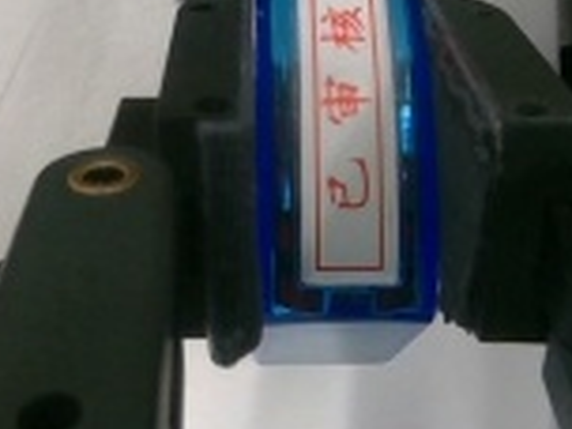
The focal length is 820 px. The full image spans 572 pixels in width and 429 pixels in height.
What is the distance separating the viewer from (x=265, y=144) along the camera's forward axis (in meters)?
0.085

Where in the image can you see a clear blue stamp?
(340, 152)

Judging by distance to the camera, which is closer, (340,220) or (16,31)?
(340,220)

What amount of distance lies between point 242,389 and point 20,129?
0.118 m

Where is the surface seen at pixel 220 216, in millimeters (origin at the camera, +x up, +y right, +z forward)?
(0, -7, 84)

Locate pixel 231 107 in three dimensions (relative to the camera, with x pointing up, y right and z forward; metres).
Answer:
(0.011, -0.006, 0.084)

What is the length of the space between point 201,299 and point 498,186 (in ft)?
0.109

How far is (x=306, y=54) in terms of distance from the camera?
0.272 ft

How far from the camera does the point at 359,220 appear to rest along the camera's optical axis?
0.264 ft

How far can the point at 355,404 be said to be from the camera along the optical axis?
0.799 feet

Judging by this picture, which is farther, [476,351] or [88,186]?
[476,351]

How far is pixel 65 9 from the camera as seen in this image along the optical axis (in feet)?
1.007

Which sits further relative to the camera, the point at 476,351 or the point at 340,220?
the point at 476,351

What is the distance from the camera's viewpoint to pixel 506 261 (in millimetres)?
88

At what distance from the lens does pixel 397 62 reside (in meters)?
0.083

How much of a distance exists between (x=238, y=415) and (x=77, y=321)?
0.604 feet

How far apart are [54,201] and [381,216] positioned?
0.031m

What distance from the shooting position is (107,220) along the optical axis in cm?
7.2
